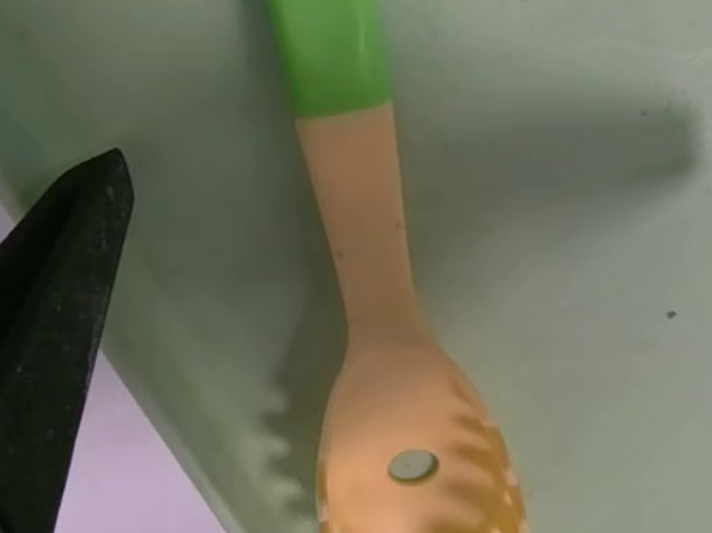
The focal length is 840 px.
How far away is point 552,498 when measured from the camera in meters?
0.166

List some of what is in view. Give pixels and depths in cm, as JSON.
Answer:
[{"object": "slotted spoon", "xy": [394, 350], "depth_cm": 13.1}]

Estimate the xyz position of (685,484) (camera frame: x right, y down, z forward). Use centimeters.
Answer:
(6.6, 4.3, 16.7)

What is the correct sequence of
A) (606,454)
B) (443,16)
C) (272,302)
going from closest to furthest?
(443,16) → (272,302) → (606,454)

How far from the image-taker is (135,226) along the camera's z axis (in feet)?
0.438

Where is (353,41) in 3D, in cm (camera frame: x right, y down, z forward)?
(0.0, -3.0, 10.9)

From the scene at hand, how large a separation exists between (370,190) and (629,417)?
0.075 meters

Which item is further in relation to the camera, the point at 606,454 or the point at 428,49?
the point at 606,454

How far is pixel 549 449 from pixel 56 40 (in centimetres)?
11.3

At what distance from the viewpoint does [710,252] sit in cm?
14.3

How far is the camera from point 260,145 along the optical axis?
12.8 centimetres

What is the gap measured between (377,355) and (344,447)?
0.019 metres

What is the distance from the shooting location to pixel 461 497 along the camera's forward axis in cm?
14.7

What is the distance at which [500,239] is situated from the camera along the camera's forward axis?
0.139 meters

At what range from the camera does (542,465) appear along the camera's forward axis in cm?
16.2

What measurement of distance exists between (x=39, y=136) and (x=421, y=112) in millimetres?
58

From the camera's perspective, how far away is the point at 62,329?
3.78 inches

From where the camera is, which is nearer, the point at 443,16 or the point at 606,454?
the point at 443,16
